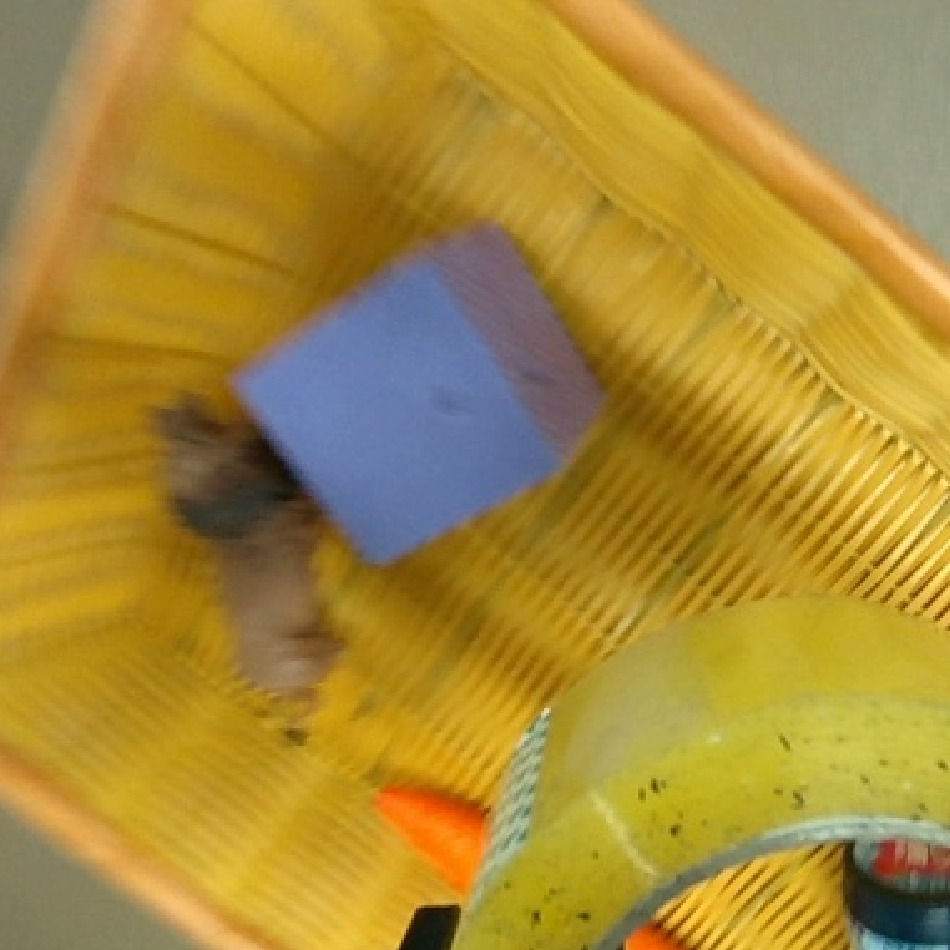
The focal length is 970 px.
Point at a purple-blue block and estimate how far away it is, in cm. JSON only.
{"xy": [412, 387], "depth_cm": 22.7}
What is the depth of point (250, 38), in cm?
22.1
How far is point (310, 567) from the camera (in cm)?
28.0
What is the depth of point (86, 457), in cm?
27.7
